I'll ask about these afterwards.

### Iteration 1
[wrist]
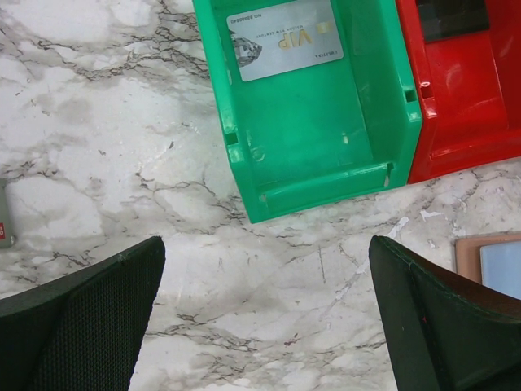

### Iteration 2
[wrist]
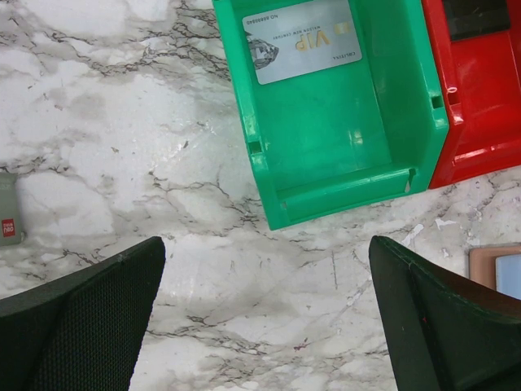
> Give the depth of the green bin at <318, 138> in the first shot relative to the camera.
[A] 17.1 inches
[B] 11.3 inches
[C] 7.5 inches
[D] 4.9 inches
[B] 11.3 inches
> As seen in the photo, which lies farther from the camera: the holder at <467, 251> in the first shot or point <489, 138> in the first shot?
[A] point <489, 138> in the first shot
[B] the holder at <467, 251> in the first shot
[B] the holder at <467, 251> in the first shot
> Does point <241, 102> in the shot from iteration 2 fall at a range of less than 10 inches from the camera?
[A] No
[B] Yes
[B] Yes
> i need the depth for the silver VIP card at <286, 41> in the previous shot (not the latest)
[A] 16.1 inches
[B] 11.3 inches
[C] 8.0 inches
[B] 11.3 inches
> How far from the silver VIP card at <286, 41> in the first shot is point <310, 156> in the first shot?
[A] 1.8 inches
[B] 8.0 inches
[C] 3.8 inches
[C] 3.8 inches
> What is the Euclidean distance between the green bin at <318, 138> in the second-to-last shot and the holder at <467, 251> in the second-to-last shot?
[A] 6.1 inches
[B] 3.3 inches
[A] 6.1 inches
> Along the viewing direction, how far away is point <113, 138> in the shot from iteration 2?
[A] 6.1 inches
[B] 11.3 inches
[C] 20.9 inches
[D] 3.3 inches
[B] 11.3 inches
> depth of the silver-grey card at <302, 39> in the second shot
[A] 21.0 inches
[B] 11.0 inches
[B] 11.0 inches
